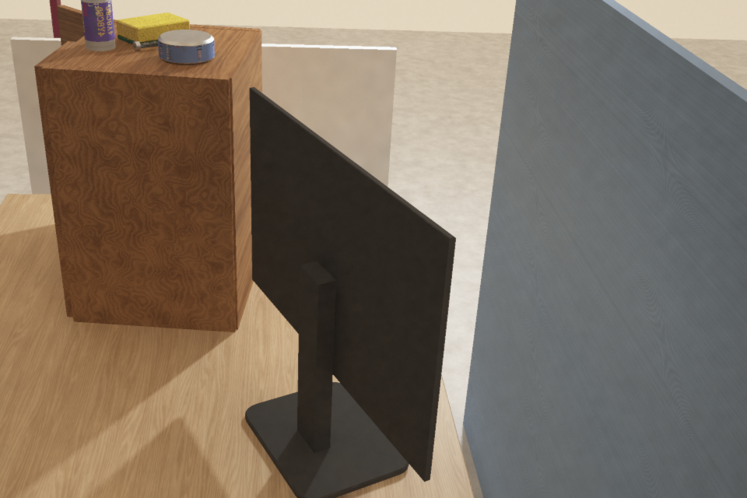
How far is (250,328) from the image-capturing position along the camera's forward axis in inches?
59.36

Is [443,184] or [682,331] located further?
[443,184]

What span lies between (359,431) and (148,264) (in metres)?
0.45

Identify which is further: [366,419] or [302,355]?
[366,419]

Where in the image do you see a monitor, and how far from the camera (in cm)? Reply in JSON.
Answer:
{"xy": [345, 311], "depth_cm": 110.6}

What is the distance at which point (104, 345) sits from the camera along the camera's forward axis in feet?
4.74

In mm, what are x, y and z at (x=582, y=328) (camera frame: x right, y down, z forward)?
(337, 129, 1427)

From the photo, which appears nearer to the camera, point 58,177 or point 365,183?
point 365,183

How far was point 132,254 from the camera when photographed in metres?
1.43

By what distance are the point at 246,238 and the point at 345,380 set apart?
46.5cm

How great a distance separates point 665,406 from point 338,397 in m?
0.48

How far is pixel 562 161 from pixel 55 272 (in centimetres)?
94.4

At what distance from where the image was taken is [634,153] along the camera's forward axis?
3.999 feet

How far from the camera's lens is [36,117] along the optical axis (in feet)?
6.79

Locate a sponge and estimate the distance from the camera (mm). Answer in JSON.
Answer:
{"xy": [149, 27], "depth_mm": 1416}

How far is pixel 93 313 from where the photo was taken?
4.888 feet

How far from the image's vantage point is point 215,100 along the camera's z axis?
51.40 inches

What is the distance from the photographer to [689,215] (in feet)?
3.46

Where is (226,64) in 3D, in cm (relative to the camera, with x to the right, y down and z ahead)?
(-22.7, -28.4, 135.9)
